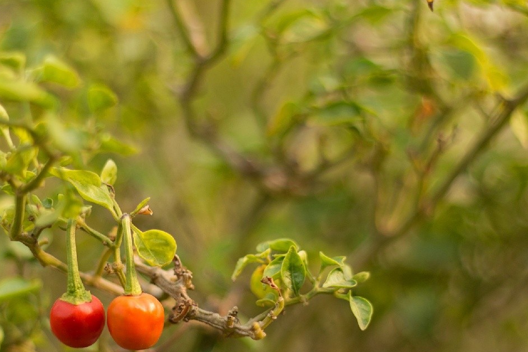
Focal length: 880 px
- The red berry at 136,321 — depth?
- 22.6 centimeters
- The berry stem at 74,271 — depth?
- 23.7 centimeters
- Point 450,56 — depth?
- 32.7 centimeters
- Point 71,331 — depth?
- 23.6 centimeters
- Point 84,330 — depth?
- 23.7 centimeters
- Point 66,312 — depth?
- 23.5 centimeters
